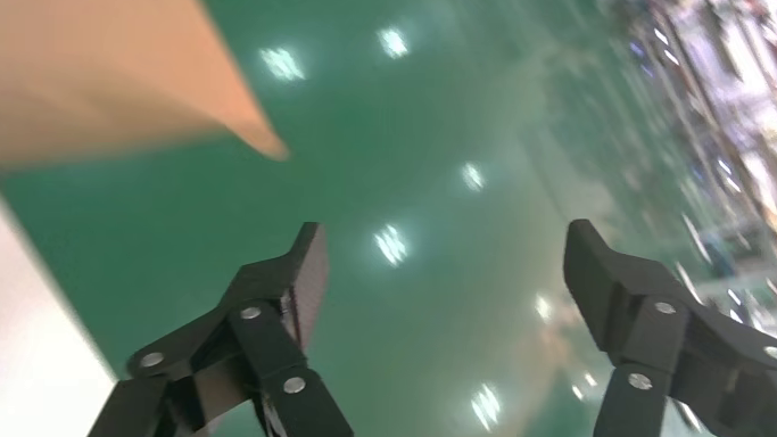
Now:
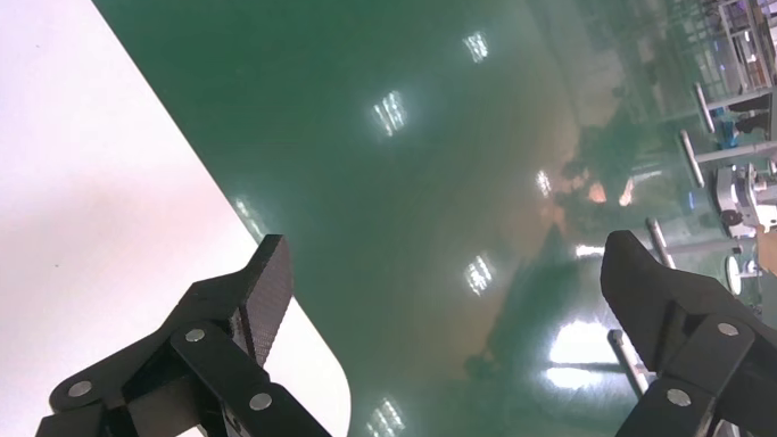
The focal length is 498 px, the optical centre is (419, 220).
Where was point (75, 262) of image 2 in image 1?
out of view
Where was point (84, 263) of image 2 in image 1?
out of view
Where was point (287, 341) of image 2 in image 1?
out of view
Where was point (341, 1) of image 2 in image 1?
[361, 296]
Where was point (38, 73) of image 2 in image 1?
out of view
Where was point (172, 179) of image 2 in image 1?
out of view
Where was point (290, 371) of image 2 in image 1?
out of view
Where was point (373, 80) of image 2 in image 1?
[391, 364]
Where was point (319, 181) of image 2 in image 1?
out of view
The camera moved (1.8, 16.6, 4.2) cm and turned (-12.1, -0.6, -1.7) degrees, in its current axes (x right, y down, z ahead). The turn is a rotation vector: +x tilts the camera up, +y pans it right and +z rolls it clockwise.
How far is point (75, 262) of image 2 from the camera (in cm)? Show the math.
Match in image 1: out of view, so can't triangulate
Estimated depth ≈ 24.4 cm
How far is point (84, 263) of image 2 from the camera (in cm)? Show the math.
Match in image 1: out of view, so can't triangulate
Estimated depth ≈ 24.7 cm
